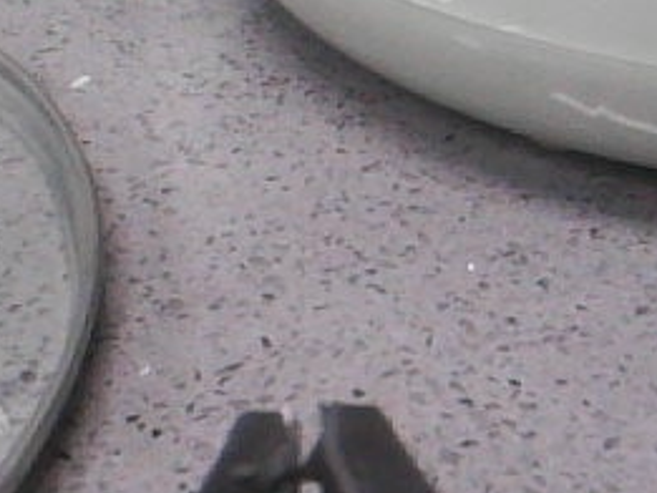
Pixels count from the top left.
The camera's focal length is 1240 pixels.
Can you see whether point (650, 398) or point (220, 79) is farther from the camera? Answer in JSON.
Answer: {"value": "point (220, 79)"}
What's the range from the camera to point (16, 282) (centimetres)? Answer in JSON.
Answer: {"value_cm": 21.7}
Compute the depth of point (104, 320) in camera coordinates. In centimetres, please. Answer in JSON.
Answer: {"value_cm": 21.0}
